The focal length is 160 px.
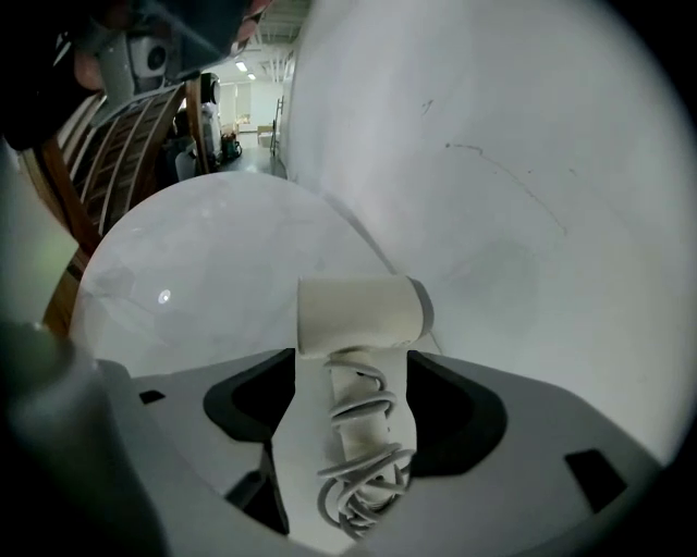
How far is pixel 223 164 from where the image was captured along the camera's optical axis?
7.820 ft

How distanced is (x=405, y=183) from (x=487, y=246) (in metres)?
0.14

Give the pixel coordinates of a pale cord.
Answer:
(365, 458)

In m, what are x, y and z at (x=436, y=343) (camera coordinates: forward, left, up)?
(0.201, -0.117, -0.092)

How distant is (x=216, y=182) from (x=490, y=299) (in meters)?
0.55

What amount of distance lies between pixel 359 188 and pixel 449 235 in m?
0.23

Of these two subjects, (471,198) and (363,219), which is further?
(363,219)

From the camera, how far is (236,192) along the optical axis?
29.4cm

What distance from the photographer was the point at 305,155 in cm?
76.4

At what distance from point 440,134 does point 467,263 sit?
14.8cm

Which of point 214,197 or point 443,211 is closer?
point 443,211

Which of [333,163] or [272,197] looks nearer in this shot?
[272,197]

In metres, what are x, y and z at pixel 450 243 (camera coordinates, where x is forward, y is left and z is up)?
(0.165, -0.110, 0.037)

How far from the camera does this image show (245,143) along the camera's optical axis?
2838 mm

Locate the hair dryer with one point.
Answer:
(356, 317)

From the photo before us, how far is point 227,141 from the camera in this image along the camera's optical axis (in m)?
2.31

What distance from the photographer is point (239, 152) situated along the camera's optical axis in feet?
8.84

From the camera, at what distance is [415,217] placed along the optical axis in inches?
8.15

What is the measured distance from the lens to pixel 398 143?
0.20 meters
